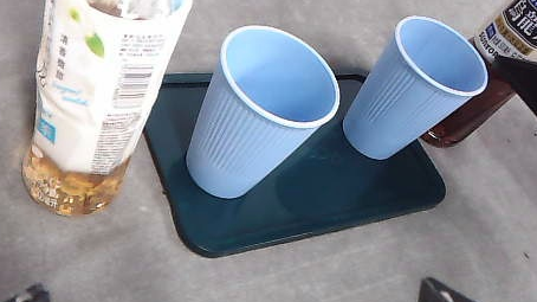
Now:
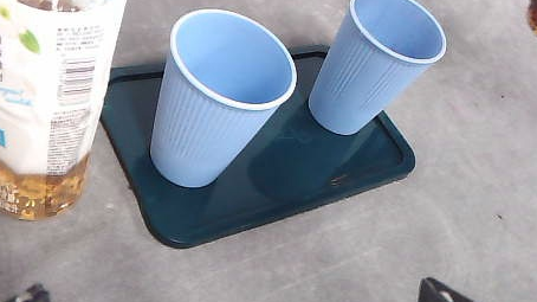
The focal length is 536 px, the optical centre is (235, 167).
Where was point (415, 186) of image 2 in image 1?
[444, 217]
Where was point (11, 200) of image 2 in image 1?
[52, 195]
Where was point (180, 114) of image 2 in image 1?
[222, 125]
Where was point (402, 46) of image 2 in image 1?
[443, 77]
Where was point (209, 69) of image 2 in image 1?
[252, 83]
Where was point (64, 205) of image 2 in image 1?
[101, 204]
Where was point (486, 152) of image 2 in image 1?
[517, 189]
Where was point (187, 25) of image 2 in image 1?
[238, 39]
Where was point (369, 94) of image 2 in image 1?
[406, 121]
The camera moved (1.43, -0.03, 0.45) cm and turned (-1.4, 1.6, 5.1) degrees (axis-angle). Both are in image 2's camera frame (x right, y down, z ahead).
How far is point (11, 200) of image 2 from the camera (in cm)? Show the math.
Same point in image 1: (52, 195)
Lens distortion: small
Without the rotation = (52, 195) rotated by (1.4, -1.6, -5.1) degrees = (38, 199)
Disparity in x = 38 - 11 = 27 px
Pixels from centre = 38 - 235 = -197 px
Depth = (focal length · move right - pixels from centre · move ahead) / disparity = (536 · 1.43 - (-197) · 0.45) / 27 = (766.48 - (-88.65)) / 27 = 855.13 / 27 = 31.7 cm
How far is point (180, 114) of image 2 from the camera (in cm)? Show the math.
Same point in image 1: (222, 125)
Lens distortion: small
Without the rotation = (222, 125) rotated by (1.4, -1.6, -5.1) degrees = (203, 114)
Disparity in x = 203 - 180 = 23 px
Pixels from centre = 203 - 235 = -32 px
Depth = (focal length · move right - pixels from centre · move ahead) / disparity = (536 · 1.43 - (-32) · 0.45) / 23 = (766.48 - (-14.4)) / 23 = 780.88 / 23 = 34.0 cm
